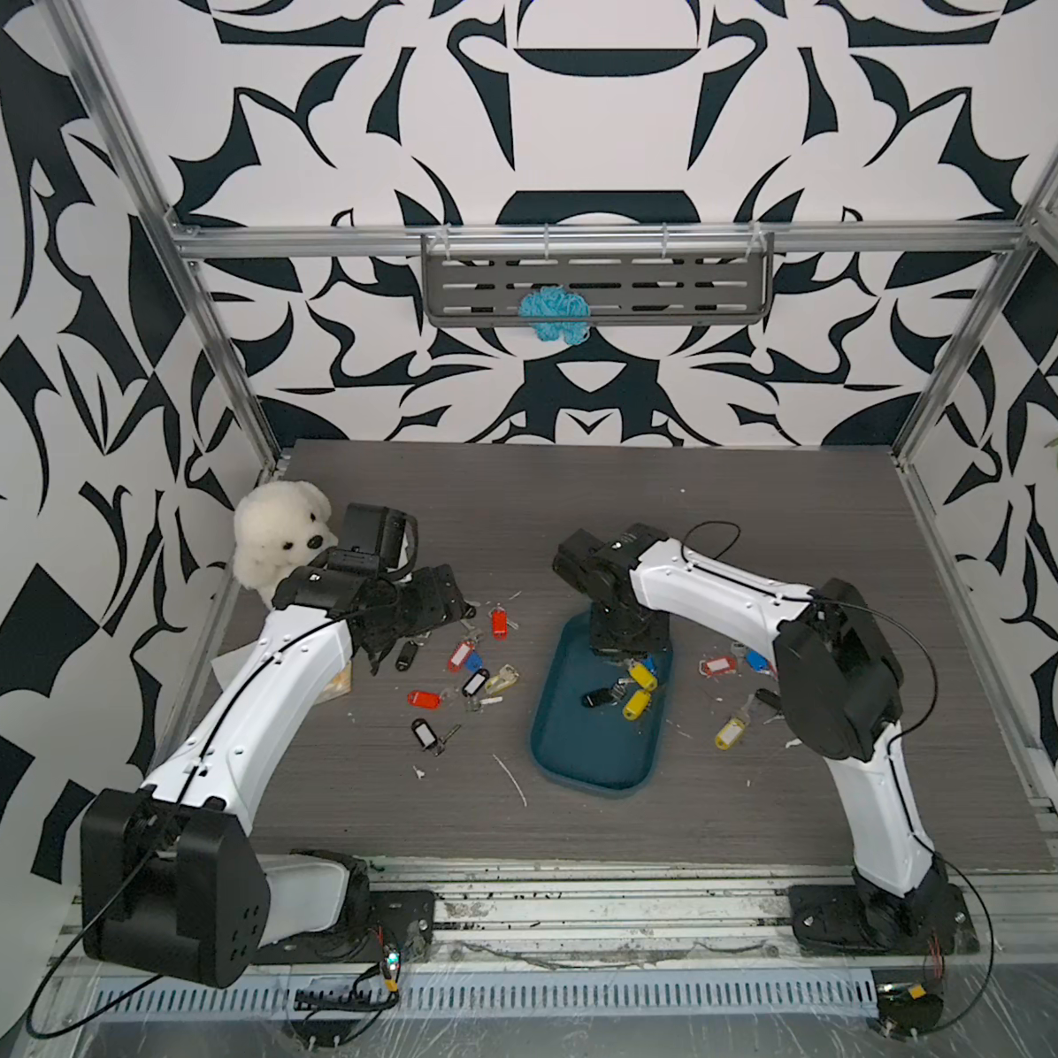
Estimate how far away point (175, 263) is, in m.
0.95
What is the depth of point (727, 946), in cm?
74.7
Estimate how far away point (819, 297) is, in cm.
103.5
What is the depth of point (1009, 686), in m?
1.00
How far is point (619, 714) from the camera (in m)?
0.91
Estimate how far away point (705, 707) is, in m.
0.92
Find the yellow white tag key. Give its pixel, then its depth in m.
(732, 732), 0.897 m
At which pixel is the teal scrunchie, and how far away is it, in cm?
(547, 302), 92.3 cm
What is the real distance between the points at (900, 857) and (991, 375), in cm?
76.6
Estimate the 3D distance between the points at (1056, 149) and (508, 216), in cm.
72.0
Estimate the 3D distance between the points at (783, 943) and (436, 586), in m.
0.55
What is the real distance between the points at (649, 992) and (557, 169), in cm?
98.6
